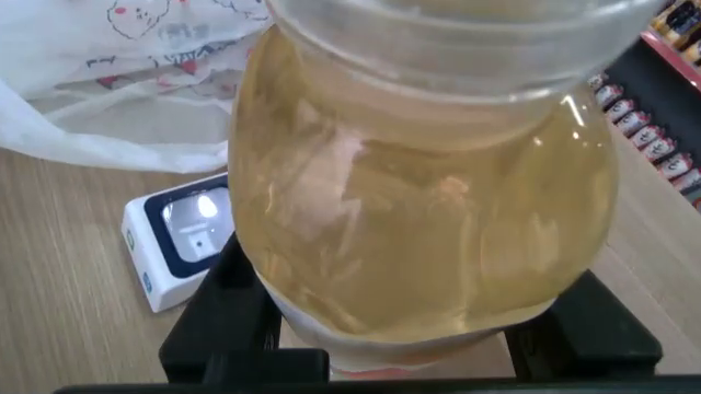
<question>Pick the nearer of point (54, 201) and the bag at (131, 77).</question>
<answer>Point (54, 201).</answer>
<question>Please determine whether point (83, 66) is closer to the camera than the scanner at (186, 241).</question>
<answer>No.</answer>
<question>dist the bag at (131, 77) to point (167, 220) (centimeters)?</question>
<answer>Roughly 23.5 centimetres.</answer>
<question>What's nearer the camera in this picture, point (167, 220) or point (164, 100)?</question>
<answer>Point (167, 220).</answer>
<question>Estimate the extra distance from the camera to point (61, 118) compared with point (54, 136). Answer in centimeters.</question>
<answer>Roughly 5.3 centimetres.</answer>
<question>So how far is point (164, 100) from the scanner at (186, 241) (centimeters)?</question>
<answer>Roughly 22.1 centimetres.</answer>
